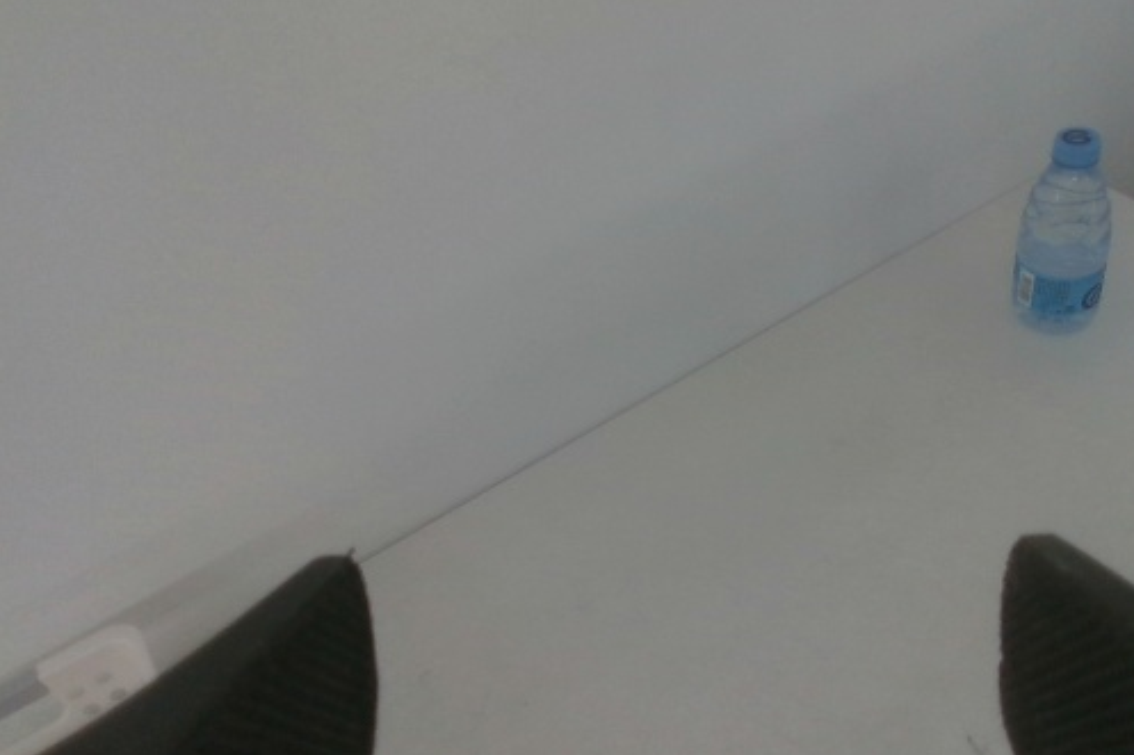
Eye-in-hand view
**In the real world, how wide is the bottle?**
6.2 centimetres.

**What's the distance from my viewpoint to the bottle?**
74.6 centimetres.

